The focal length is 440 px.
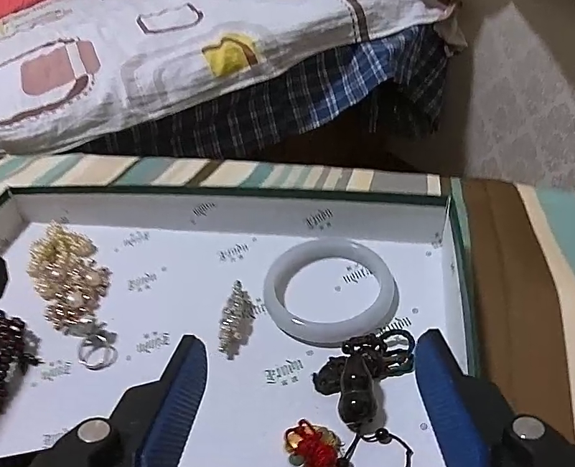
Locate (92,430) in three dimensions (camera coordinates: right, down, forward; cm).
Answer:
(-3.8, 3.8, 7.3)

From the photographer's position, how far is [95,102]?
552mm

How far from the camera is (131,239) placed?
28.7 centimetres

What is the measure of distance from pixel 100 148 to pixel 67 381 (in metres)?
0.44

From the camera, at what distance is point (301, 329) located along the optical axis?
21.3 centimetres

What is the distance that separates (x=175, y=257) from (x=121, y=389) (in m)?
0.09

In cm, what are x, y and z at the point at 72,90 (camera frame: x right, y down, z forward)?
(-31.1, -20.5, 55.7)

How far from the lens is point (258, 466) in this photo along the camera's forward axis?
0.17 metres

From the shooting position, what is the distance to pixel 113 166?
0.42m

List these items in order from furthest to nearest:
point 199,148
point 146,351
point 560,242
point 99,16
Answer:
point 99,16
point 199,148
point 560,242
point 146,351

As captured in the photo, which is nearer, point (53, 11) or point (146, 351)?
point (146, 351)

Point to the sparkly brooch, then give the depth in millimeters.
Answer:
(237, 318), 225 millimeters

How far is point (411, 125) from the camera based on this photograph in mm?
937

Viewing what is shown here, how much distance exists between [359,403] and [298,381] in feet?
0.12

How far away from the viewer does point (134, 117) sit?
0.58 meters

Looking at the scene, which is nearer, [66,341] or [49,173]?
[66,341]

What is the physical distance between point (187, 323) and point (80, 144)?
42.9cm

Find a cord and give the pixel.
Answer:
[359,382]

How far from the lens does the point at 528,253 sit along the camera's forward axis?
24.8cm

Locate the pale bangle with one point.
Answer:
(330,293)
